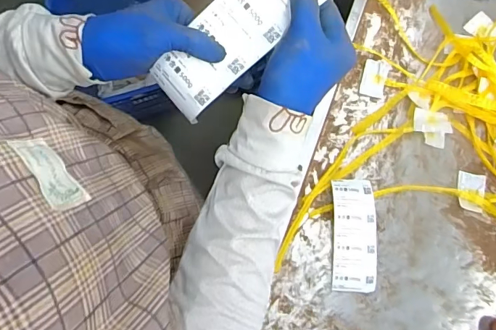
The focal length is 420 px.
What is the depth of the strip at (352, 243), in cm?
57.9
